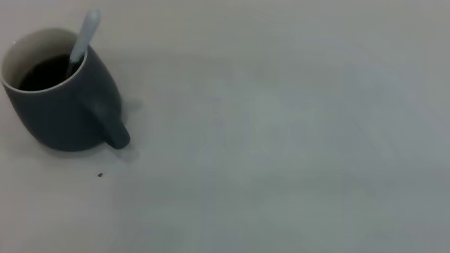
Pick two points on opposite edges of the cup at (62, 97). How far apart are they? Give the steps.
Real span ≈ 9.2 cm
Edge pixels: (22, 121), (108, 72)
Apparent span = √((108 − 22)² + (121 − 72)²) = 99 px
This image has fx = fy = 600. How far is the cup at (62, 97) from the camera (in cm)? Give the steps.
Distance = focal length × real span ÷ apparent span = 600 × 9.2 ÷ 99 = 55.8 cm
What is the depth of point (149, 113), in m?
0.620
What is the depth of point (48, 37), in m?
0.591
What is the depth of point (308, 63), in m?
0.640
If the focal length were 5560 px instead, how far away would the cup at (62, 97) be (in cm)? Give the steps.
Distance = focal length × real span ÷ apparent span = 5560 × 9.2 ÷ 99 = 516.7 cm
